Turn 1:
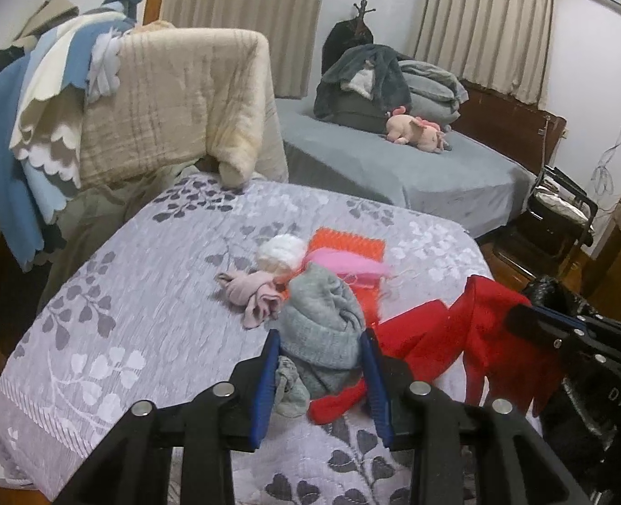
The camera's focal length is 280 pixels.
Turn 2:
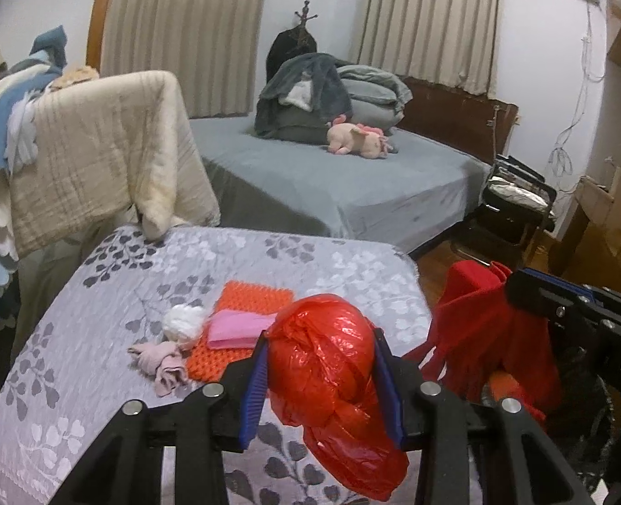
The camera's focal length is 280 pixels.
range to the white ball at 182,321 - 10.1 inches
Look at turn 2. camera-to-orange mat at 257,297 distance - 13.2 inches
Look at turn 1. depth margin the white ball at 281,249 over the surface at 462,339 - 4.6 inches
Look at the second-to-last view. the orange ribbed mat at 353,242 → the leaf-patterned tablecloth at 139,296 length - 10.3 inches
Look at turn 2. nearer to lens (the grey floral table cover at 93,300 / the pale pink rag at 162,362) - the pale pink rag
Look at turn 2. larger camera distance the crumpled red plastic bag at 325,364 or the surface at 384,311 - the surface at 384,311
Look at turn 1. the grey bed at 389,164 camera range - 32.8 inches
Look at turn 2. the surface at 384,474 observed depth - 3.1 inches
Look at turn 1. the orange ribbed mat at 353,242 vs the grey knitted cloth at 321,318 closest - the grey knitted cloth
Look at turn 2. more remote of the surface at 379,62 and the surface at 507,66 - the surface at 379,62
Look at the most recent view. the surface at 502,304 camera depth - 5.0 inches
